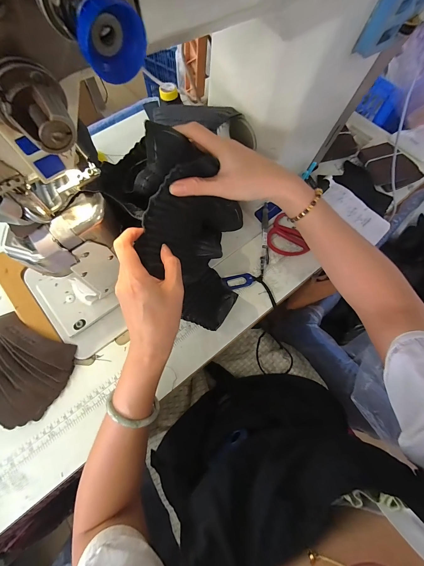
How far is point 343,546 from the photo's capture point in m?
0.180

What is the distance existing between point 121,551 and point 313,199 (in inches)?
15.60

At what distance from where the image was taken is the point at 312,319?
1.810ft

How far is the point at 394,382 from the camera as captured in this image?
25.7cm

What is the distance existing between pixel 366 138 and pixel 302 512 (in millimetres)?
653

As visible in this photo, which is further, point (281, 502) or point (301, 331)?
point (301, 331)

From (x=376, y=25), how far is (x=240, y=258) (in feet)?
0.973

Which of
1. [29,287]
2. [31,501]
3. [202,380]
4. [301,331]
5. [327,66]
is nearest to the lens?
[327,66]

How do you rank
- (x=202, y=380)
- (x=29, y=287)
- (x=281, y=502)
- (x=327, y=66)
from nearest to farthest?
(x=281, y=502)
(x=327, y=66)
(x=29, y=287)
(x=202, y=380)

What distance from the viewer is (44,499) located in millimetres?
307

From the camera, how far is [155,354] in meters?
0.258

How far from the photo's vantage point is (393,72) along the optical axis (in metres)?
1.403

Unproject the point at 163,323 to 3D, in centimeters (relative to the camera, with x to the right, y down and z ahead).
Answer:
(-5.1, 4.2, 25.7)

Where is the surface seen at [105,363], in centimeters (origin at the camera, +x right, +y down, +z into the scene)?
(-15.9, 12.0, 36.4)

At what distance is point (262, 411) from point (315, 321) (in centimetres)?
23.3

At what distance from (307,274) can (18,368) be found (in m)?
0.452

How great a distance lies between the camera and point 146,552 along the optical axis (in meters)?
0.232

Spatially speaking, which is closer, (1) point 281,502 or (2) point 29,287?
(1) point 281,502

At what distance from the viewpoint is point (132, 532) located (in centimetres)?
25.3

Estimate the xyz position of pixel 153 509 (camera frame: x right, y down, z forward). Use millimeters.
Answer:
(-113, 435, 471)

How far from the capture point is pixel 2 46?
0.316 ft

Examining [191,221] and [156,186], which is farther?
[191,221]

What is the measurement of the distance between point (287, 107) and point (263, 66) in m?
0.045
